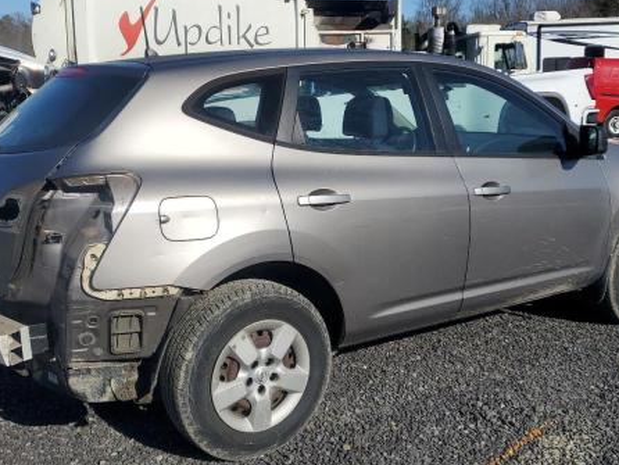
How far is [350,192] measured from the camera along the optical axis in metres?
3.60

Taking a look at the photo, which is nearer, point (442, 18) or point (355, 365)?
point (355, 365)

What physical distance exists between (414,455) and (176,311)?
3.97 ft

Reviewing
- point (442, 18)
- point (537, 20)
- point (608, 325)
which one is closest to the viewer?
point (608, 325)

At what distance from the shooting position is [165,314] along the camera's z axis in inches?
124

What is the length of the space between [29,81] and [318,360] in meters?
10.0

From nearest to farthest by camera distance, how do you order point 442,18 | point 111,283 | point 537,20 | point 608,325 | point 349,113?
point 111,283, point 349,113, point 608,325, point 442,18, point 537,20

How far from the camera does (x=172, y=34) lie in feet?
42.2

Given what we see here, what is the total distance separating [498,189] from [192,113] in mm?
1703

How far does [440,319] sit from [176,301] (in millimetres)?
1540

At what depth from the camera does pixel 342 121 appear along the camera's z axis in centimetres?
382

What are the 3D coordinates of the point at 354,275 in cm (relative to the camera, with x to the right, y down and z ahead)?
(21, 20, 364)

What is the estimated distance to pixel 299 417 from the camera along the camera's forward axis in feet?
11.5

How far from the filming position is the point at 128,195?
3.07 m

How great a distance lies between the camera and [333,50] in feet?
12.9

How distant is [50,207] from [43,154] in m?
0.31

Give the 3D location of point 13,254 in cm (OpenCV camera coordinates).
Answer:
(-120, 9, 322)

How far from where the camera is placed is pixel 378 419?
378 centimetres

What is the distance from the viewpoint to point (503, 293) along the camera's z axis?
14.1 feet

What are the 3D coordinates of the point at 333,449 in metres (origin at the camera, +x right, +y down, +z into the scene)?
(0.11, 0.96, 3.50)

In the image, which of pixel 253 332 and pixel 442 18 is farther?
pixel 442 18

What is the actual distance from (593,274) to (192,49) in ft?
31.7

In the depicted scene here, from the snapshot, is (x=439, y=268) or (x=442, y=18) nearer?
(x=439, y=268)
